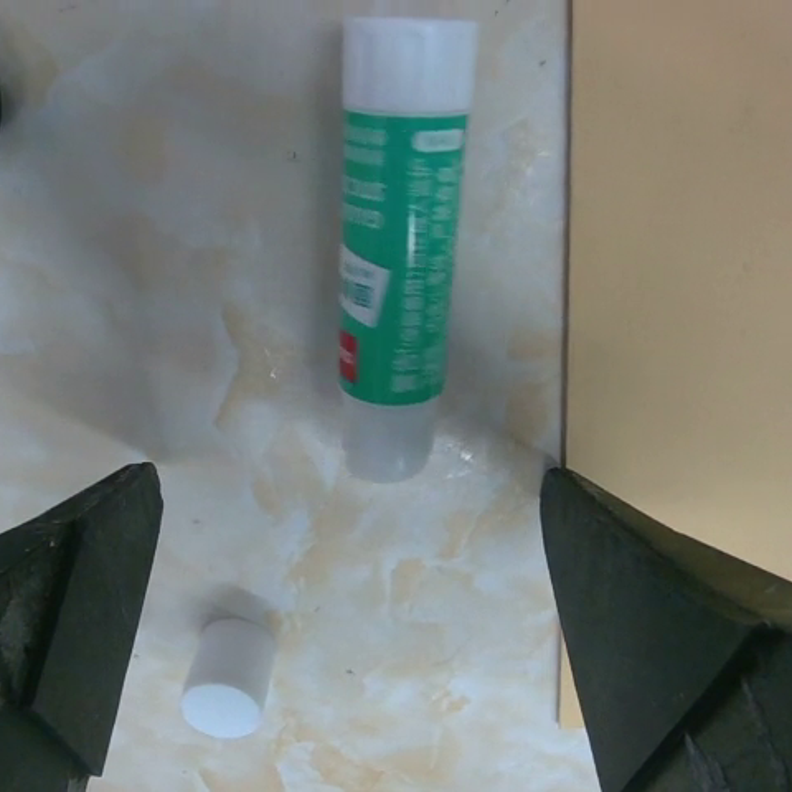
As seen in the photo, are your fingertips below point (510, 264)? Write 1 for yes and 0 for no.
1
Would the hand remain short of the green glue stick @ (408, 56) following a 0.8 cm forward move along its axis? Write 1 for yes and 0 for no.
1
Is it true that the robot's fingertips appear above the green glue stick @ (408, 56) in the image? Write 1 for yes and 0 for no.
0
